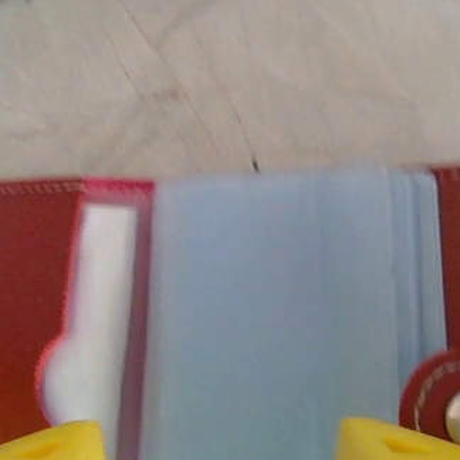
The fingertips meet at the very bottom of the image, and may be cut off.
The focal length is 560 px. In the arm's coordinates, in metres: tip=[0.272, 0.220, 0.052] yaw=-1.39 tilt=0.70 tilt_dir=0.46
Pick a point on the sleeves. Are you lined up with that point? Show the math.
Sleeves: pixel (266, 351)
Where the gripper would land if lowered vertically: (255, 422)
Gap right in the picture ≈ 0.003 m
Gap up in the picture ≈ 0.017 m
Picture right, in the arm's axes = (cos(yaw), sin(yaw)) = (cos(-1.39), sin(-1.39)) = (0.180, -0.984)
Picture up, in the arm's axes = (-sin(yaw), cos(yaw)) = (0.984, 0.180)
Move = gap right × picture right + gap up × picture up = 0.003 × (0.180, -0.984) + 0.017 × (0.984, 0.180) = (0.017, 0.000) m
New position = tip + move = (0.272, 0.220) + (0.017, 0.000) = (0.289, 0.220) m
Distance to move = √(0.017² + 0.000²) = 0.017 m
Lined up (within 0.02 m)? 0.017 < 0.02, so yes
